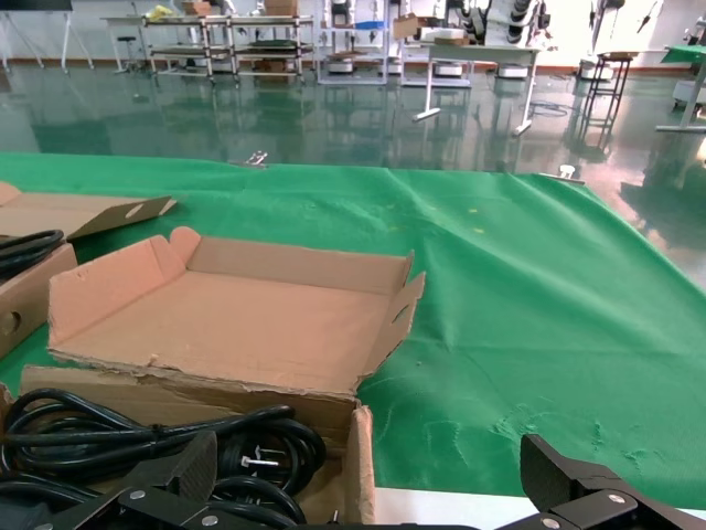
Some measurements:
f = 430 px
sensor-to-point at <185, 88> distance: 168.8 in.
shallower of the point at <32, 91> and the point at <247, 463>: The point at <247, 463>.
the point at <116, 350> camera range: 12.1 in.
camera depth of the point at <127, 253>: 15.2 in.
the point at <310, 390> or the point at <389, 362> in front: The point at <310, 390>.
